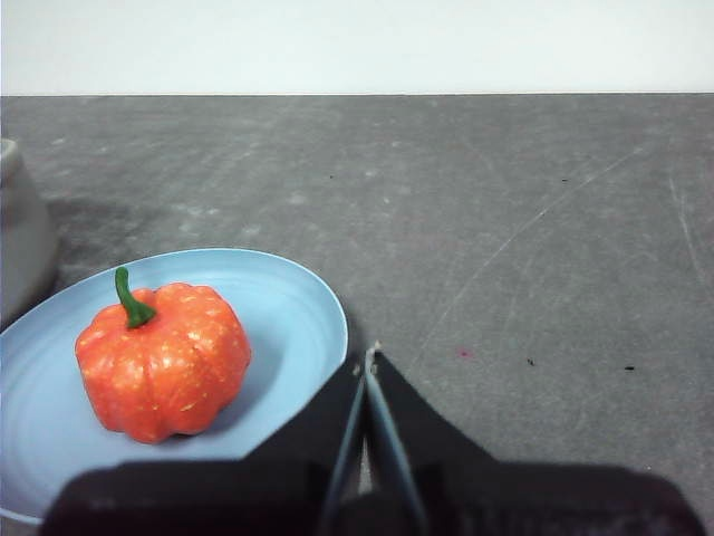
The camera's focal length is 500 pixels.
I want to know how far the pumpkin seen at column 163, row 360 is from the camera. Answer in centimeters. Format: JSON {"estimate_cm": 22.8}
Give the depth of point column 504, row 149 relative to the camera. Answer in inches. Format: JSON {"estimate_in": 21.5}
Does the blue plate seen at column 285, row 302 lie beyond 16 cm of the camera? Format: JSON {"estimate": true}
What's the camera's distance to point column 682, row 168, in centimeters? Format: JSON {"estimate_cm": 48.3}
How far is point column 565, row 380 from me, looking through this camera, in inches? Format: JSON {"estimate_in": 10.9}
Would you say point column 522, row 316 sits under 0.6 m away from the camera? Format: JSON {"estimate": true}
